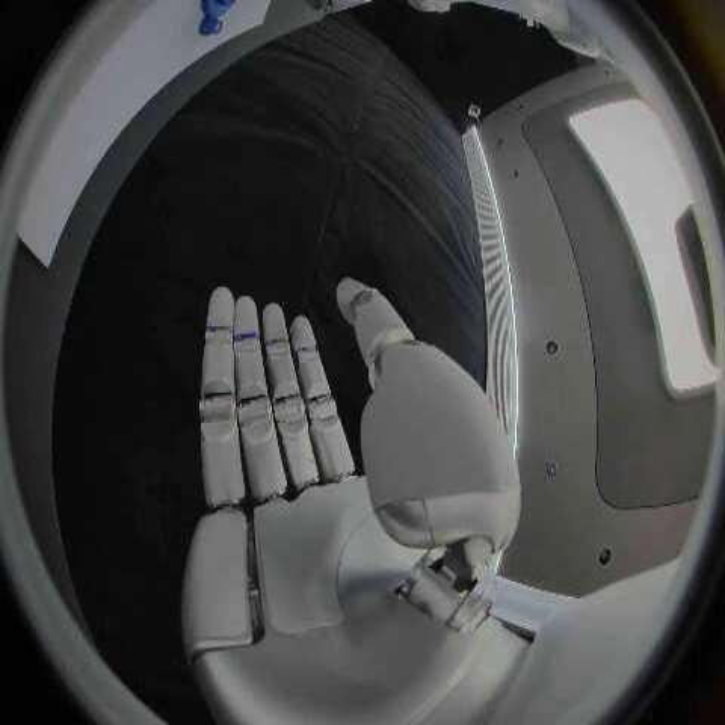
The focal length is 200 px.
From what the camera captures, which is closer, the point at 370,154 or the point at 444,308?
the point at 370,154

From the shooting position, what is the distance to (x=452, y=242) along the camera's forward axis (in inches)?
50.79

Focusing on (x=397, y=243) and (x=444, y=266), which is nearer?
(x=397, y=243)

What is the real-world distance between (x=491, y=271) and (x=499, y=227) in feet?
1.321

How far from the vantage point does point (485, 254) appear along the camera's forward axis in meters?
1.619

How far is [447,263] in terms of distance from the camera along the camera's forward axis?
3.969 feet

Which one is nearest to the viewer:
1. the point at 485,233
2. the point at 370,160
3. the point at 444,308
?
the point at 370,160

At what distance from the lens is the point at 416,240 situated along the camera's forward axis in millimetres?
1024

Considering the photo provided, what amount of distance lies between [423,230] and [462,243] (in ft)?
1.904

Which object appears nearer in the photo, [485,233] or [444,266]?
[444,266]

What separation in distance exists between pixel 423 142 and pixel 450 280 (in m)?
1.023

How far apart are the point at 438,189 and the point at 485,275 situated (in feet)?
2.502

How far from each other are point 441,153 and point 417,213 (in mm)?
1066

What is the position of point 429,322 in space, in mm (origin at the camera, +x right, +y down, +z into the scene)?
(384, -165, 1019)

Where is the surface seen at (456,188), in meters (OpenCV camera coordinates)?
(0.953, -1.316, 1.528)

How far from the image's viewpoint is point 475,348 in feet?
4.340

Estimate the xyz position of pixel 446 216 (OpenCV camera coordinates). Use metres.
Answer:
(0.673, -0.867, 1.293)

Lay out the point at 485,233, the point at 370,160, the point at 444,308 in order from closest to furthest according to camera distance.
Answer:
the point at 370,160, the point at 444,308, the point at 485,233

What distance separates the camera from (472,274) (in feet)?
4.718

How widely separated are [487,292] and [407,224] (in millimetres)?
1058

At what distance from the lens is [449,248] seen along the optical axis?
1.250 m

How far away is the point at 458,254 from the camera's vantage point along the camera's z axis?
1330mm

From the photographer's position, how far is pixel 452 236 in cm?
130.4
